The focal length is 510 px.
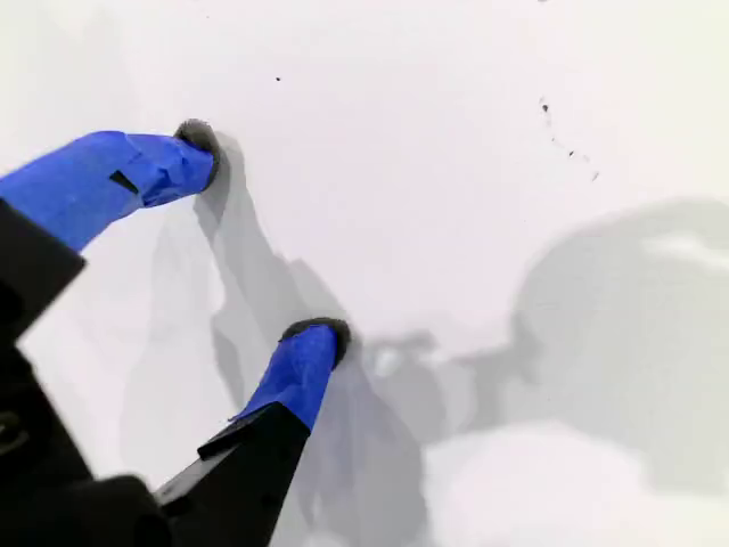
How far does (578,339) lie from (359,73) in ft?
0.27

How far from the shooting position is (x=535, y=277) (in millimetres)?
122

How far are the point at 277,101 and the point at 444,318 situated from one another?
73 mm

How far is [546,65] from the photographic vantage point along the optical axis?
0.362 feet

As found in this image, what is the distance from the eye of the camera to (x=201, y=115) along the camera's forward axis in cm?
14.8

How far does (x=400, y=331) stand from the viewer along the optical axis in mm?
139

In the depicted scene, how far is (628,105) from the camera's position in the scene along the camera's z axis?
106mm

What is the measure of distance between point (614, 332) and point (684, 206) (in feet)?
0.10

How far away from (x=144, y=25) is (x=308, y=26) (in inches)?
2.16

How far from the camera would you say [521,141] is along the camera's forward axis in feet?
0.38

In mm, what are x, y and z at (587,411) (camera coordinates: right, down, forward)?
(53, 34, 126)

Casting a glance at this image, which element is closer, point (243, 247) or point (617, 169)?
point (617, 169)

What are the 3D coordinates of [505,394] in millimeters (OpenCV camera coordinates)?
(35, 31, 133)

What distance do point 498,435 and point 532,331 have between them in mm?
31

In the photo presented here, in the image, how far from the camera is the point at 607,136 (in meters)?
0.11

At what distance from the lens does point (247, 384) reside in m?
0.17

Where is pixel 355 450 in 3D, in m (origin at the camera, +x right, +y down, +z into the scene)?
(-0.004, 0.054, 0.156)

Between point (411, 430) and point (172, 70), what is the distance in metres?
0.12

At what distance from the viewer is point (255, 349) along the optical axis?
6.33 inches
